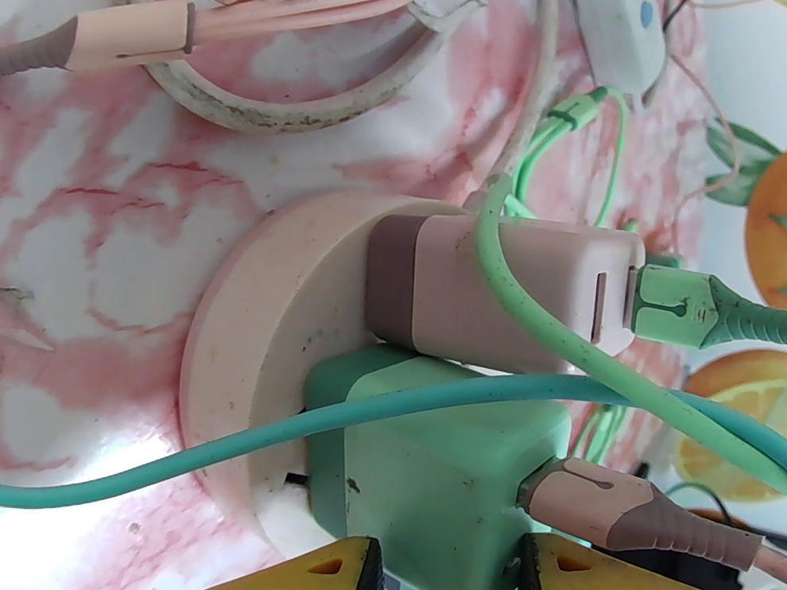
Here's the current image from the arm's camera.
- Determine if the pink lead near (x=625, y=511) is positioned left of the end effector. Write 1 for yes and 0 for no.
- 0
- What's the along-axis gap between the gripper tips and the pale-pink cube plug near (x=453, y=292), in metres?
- 0.027 m
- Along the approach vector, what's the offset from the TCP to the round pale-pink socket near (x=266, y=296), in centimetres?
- 2.8 cm
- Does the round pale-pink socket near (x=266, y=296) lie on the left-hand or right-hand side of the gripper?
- Left
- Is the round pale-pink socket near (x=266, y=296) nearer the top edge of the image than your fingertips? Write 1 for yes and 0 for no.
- 1
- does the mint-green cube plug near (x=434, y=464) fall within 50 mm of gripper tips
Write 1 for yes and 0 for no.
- 1
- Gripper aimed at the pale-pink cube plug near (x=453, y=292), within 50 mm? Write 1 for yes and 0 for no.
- 1
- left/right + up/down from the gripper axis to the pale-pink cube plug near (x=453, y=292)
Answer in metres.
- Right: 0.008 m, then up: 0.038 m
